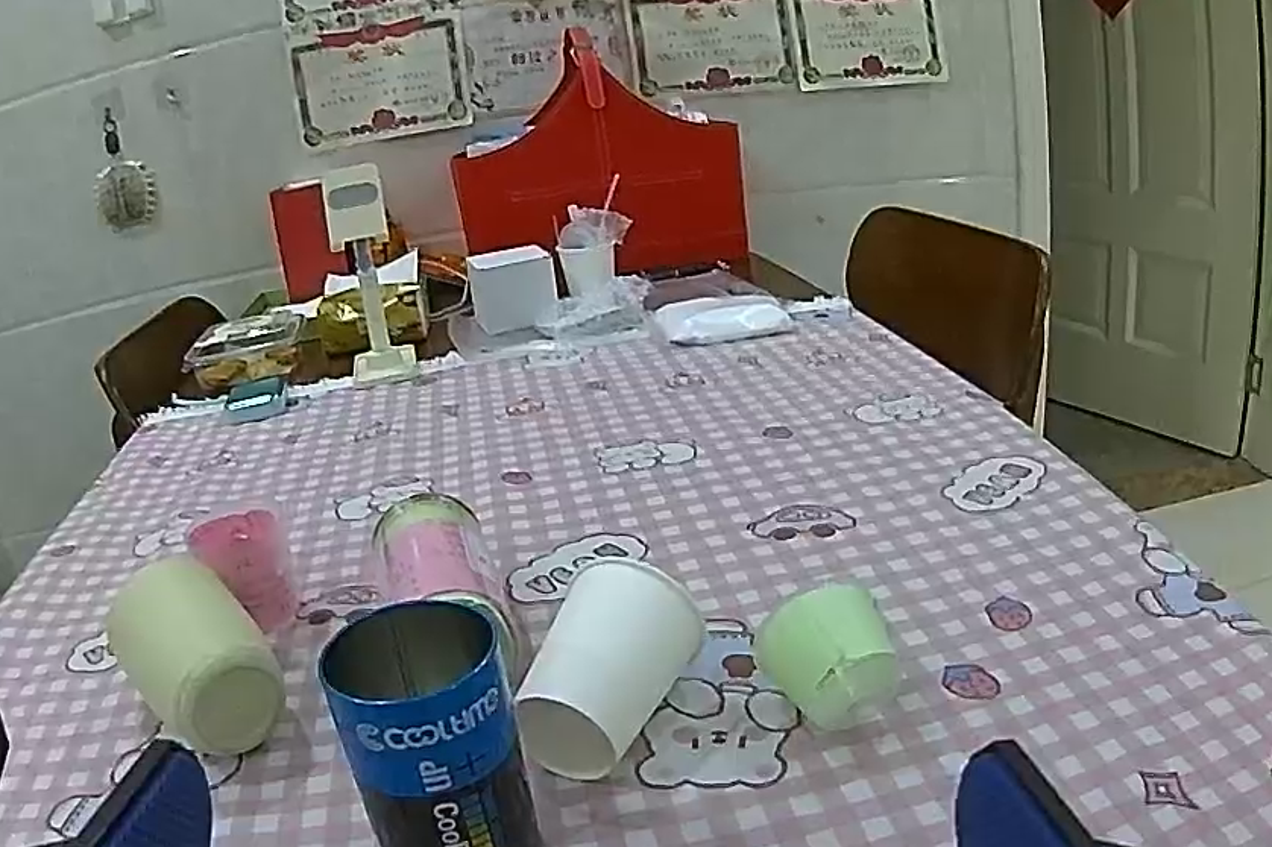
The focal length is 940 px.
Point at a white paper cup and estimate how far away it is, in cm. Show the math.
Location: (629, 626)
Edges: (549, 631), (656, 708)
Apparent size = sqrt((656 - 549)**2 + (708 - 631)**2) = 132 px
True size ~ 6.0 cm
Distance from the camera = focal length * true size / apparent size = 940 * 6.0 / 132 = 42.7 cm
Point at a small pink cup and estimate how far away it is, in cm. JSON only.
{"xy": [242, 550], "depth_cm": 53.7}
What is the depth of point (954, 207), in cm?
157.9
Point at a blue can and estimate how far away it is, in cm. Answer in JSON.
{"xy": [418, 743], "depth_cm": 30.7}
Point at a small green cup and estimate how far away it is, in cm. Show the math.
Location: (823, 647)
Edges: (780, 688), (882, 617)
Apparent size = sqrt((882 - 780)**2 + (688 - 617)**2) = 124 px
True size ~ 5.7 cm
Distance from the camera = focal length * true size / apparent size = 940 * 5.7 / 124 = 43.2 cm
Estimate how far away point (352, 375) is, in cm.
105.6
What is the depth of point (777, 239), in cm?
156.8
